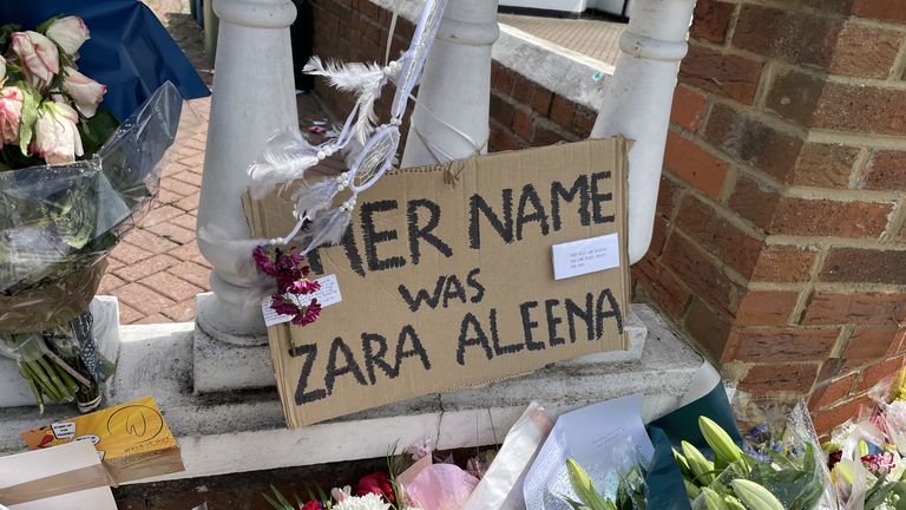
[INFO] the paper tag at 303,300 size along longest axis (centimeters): 11.5
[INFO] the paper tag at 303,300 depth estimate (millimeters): 1299
